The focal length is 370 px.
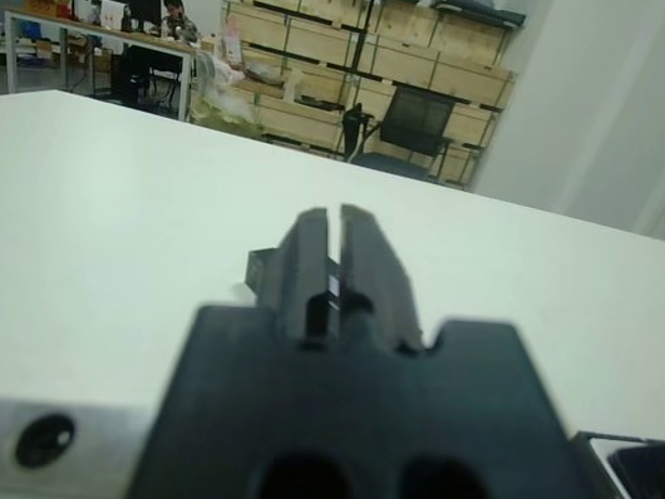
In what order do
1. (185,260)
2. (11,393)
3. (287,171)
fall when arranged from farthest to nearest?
(287,171) > (185,260) > (11,393)

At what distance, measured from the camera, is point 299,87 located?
2.939 metres

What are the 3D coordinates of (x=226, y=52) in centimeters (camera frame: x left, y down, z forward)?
(79.4, -148.2, 274.9)

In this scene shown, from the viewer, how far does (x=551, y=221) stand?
63.0cm

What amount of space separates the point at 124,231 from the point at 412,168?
94.15 inches

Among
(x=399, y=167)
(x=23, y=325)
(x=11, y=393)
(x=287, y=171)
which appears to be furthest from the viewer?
(x=399, y=167)

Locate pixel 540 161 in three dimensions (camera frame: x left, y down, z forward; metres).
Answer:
(-1.471, -0.628, 2.618)

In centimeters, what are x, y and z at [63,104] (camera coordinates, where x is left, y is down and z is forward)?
(41.8, -22.5, 56.7)

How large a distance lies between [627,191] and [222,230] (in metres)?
3.205

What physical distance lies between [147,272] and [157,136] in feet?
1.185

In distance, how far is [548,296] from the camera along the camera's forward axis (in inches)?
14.22

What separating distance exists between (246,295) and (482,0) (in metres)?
3.483

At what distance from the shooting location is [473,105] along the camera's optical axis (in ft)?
9.050

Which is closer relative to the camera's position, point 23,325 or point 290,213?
point 23,325

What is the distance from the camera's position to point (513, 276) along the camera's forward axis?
385 mm

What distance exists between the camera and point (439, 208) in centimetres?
54.2

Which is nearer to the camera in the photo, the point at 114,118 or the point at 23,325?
the point at 23,325

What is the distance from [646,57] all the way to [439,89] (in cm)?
126.0

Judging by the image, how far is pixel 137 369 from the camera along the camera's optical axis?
0.177 metres

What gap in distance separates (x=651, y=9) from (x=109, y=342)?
3.186 meters

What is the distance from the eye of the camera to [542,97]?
96.22 inches

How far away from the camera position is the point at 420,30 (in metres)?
2.745

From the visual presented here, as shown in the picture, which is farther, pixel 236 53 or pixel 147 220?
pixel 236 53
